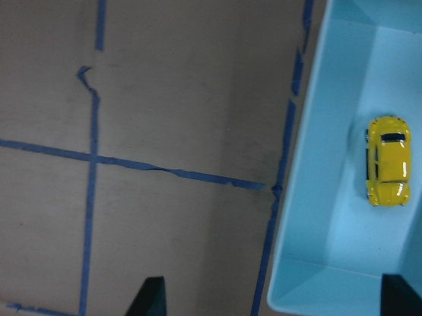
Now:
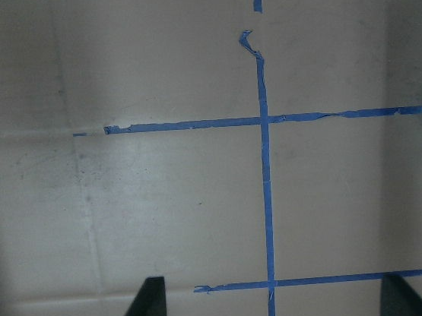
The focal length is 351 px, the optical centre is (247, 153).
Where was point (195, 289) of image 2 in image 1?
[7, 304]
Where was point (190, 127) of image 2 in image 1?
[20, 148]
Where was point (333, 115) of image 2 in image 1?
[163, 170]
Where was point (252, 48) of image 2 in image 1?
[89, 85]
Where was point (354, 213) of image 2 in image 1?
[173, 272]
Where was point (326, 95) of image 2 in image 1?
[158, 148]
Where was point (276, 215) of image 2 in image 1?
[94, 254]
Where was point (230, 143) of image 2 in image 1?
[57, 173]
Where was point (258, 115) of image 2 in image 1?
[88, 152]
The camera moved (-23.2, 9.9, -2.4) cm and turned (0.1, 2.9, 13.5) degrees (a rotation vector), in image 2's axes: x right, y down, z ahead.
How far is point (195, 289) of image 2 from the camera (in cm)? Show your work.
Same point in image 1: (7, 304)
Lens distortion: small
Without the rotation = (7, 304) rotated by (-0.1, -2.9, -13.5) degrees = (24, 366)
Shift in x = 24 - 195 = -171 px
Pixels from centre = 24 - 247 = -223 px
Depth = (focal length * move right - pixels from centre * move ahead) / shift = (351 * (-23.2) - (-223) * (-2.4)) / (-171) = (-8143.2 - 535.2) / (-171) = -8678.4 / (-171) = 50.8 cm
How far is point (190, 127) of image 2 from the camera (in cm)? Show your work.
Same point in image 1: (20, 148)
Lens distortion: small
Without the rotation = (20, 148) rotated by (-0.1, -2.9, -13.5) degrees = (-1, 206)
Shift in x = -1 - 190 = -191 px
Pixels from centre = -1 - 247 = -248 px
Depth = (focal length * move right - pixels from centre * move ahead) / shift = (351 * (-23.2) - (-248) * (-2.4)) / (-191) = (-8143.2 - 595.2) / (-191) = -8738.4 / (-191) = 45.8 cm
